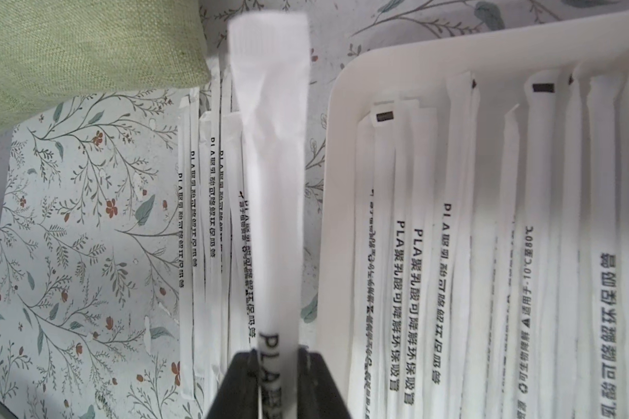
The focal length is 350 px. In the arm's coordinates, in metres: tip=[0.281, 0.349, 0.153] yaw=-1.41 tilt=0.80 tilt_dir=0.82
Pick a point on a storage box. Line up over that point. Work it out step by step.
Storage box: at (336, 100)
Where the gripper would land: (277, 374)
Offset right in the image ≈ -0.022 m (measured parallel to the ground, though from here the point appears right of the landing spot)
Offset up in the image ≈ 0.108 m
Image right, in the arm's axes = (cos(yaw), sin(yaw)) = (cos(-1.41), sin(-1.41)) = (0.160, -0.987)
Image up, in the arm's axes = (-sin(yaw), cos(yaw)) = (0.987, 0.160)
Move = offset right * image right + offset up * image up = -0.022 * (0.160, -0.987) + 0.108 * (0.987, 0.160) = (0.103, 0.039) m
Goal = tip + move = (0.281, 0.349) + (0.103, 0.039) = (0.384, 0.388) m
Distance to move = sqrt(0.103^2 + 0.039^2) = 0.110 m
Already lined up (within 0.02 m)? 0.110 >= 0.02, so no
